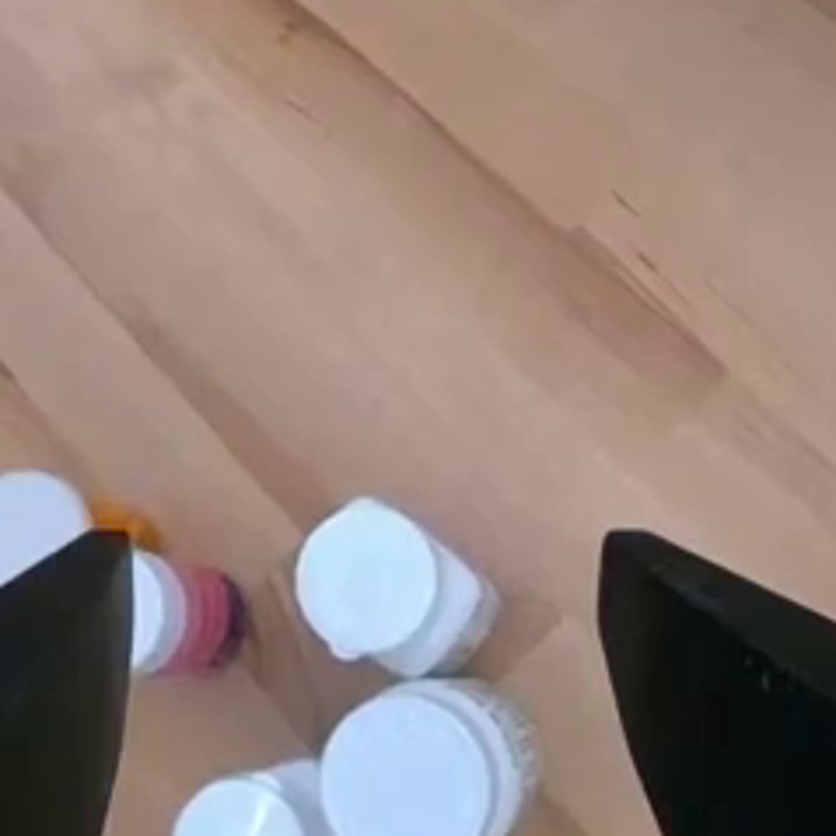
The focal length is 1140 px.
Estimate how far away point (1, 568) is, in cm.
36.1
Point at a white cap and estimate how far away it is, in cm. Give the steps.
Pixel: (369, 550)
Edge pixels: (312, 627), (424, 531)
Size in pixels = √((424 − 312)² + (627 − 531)²) = 148 px
Real size ≈ 4.0 cm
Depth = focal length × real size / size in pixels = 1140 × 4.0 / 148 = 30.8 cm
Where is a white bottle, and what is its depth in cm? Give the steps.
Pixel: (400, 610)
Edge pixels: (344, 656), (434, 540)
Size in pixels = √((434 − 344)² + (656 − 540)²) = 147 px
Real size ≈ 3.9 cm
Depth = focal length × real size / size in pixels = 1140 × 3.9 / 147 = 30.2 cm
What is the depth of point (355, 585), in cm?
30.7
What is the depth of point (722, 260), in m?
0.379
